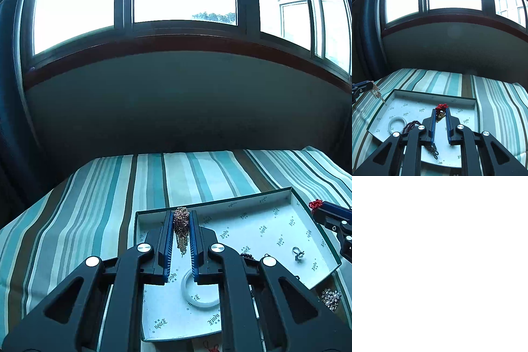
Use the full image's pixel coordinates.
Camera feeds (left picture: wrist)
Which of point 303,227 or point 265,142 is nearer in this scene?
point 303,227

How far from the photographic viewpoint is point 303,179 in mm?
397

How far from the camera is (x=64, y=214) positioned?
1.096 feet

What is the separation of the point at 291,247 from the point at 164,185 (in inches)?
11.97

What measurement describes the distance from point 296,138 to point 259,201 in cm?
77.4

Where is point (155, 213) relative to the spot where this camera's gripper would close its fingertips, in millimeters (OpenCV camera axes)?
(-41, 32, 153)

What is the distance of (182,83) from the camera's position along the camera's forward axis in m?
0.579

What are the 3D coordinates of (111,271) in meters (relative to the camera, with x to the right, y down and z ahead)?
(-0.029, 0.042, 0.062)

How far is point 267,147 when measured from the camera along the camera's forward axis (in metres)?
0.803

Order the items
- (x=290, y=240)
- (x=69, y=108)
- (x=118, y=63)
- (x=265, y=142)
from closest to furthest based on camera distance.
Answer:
(x=290, y=240) < (x=118, y=63) < (x=69, y=108) < (x=265, y=142)

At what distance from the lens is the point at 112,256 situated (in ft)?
0.802

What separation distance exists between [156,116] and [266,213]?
1.796ft

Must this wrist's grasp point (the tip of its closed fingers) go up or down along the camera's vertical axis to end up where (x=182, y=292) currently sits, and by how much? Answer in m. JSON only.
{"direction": "down", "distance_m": 0.131}

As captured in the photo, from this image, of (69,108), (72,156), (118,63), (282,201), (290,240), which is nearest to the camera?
(290,240)

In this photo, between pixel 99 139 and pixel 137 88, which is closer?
pixel 137 88

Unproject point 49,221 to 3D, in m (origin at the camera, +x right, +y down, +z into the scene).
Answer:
(-0.311, 0.111, 0.309)

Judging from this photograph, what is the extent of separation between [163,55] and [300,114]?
0.775m

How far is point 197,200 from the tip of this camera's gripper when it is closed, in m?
0.215

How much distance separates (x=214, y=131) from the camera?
2.365ft

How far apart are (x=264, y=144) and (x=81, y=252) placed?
899 mm

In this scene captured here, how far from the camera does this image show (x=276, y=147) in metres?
0.810

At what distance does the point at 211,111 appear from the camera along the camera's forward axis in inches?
26.10

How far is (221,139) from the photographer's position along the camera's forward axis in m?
0.749

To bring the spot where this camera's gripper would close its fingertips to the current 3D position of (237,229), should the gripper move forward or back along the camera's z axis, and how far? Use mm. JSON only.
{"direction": "forward", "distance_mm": 146}

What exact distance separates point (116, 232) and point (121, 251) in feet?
0.143

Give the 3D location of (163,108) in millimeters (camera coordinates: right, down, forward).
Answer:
(-53, -273, 635)

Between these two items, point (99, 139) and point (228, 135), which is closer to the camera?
point (99, 139)
